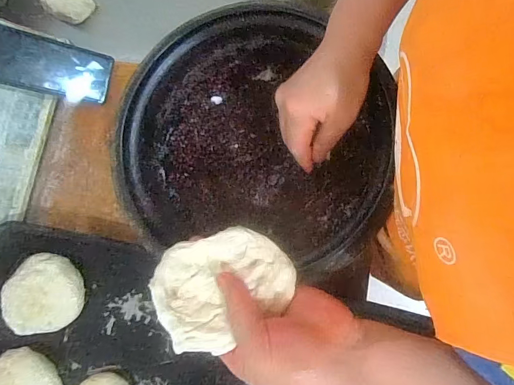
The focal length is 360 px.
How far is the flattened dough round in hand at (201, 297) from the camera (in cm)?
28.0
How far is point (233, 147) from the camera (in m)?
0.35
